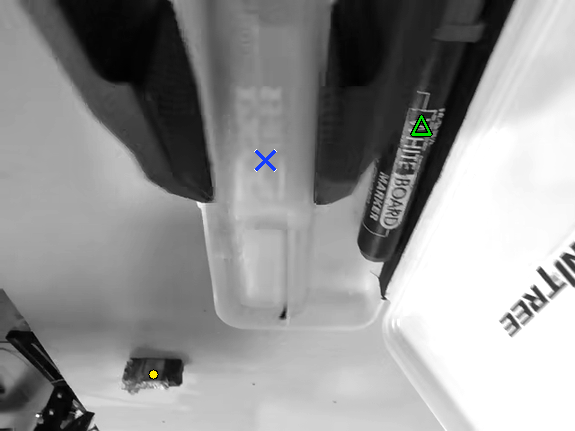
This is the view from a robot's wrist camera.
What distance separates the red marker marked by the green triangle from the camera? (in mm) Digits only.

109

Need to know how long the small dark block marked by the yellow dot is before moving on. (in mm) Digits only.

41

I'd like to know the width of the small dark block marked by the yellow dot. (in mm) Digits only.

20

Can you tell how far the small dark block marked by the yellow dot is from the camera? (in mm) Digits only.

249

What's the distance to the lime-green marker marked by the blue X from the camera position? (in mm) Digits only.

96

